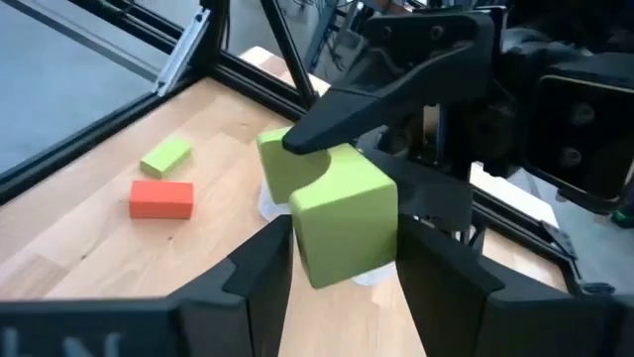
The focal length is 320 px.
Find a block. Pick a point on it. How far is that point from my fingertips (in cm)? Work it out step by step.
Where the fingertips would meet: pixel (346, 230), depth ≈ 10.9 cm
Block: pixel (161, 199), depth ≈ 33.3 cm
Ahead = object depth − fingertip depth = 33.3 − 10.9 = 22.4 cm
Right of the fingertips ≈ -17.1 cm
Down from the fingertips ≈ 0.7 cm
Distance = √(ahead² + right² + down²) = √(22.4² + (-17.1)² + 0.7²) = 28.2 cm
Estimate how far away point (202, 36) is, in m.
0.506
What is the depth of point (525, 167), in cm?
15.3
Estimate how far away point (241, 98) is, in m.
0.552
